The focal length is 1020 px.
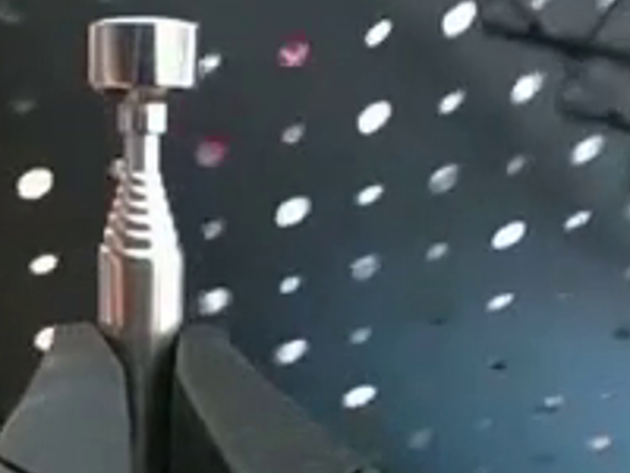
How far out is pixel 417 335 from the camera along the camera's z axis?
252 millimetres

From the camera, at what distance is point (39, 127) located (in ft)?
0.604

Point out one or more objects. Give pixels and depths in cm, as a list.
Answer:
- peg board (559, 178): 25.0 cm

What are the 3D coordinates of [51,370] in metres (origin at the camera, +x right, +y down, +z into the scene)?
(-0.024, 0.012, 0.091)

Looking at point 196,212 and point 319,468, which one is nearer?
point 319,468

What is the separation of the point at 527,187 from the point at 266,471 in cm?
18.1

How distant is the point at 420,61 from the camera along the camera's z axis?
218 millimetres

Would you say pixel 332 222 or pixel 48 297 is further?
pixel 332 222

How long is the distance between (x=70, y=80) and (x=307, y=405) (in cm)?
10.1

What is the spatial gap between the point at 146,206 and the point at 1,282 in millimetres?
103

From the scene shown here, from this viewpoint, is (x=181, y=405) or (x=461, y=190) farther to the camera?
(x=461, y=190)

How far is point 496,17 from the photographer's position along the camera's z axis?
0.727 ft

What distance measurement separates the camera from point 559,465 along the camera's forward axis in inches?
11.58

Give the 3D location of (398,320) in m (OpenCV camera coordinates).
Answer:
(0.017, 0.019, 0.246)

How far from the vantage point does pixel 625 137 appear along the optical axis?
0.252 metres

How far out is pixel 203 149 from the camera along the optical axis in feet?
0.673

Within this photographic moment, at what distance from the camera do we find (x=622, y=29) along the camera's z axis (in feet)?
0.777

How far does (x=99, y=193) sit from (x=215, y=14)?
41mm
